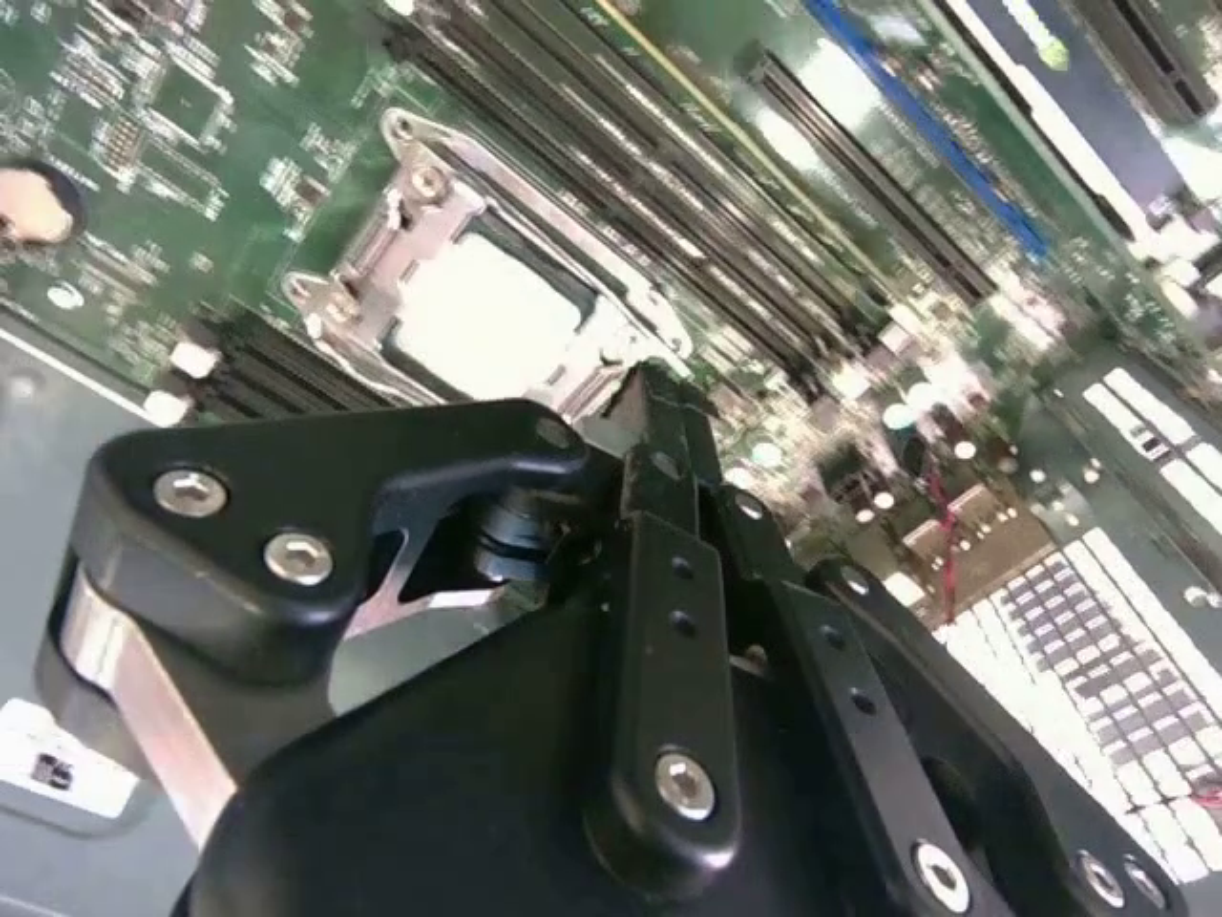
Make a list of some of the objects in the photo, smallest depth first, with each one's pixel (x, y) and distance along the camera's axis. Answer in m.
1. black memory slot: [1140, 42]; 0.171 m
2. black memory slot: [443, 62]; 0.181 m
3. black memory slot: [531, 69]; 0.181 m
4. black memory slot: [703, 169]; 0.193 m
5. black memory slot: [915, 230]; 0.194 m
6. green circuit board: [216, 149]; 0.195 m
7. perforated metal panel: [1075, 646]; 0.200 m

